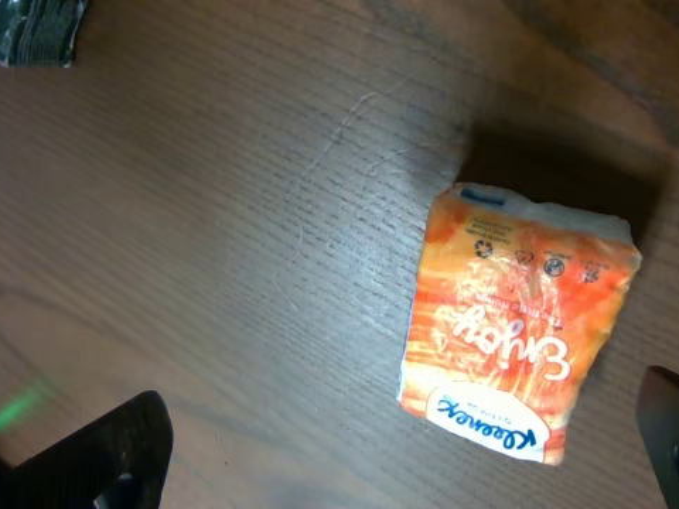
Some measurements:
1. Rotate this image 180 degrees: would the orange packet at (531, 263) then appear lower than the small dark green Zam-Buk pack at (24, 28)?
no
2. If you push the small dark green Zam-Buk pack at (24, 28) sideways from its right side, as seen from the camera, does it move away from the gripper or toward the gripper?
away from the gripper
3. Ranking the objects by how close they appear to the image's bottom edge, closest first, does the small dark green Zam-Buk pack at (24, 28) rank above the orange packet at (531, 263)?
no
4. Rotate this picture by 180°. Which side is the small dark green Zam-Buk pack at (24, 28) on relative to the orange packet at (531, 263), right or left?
right
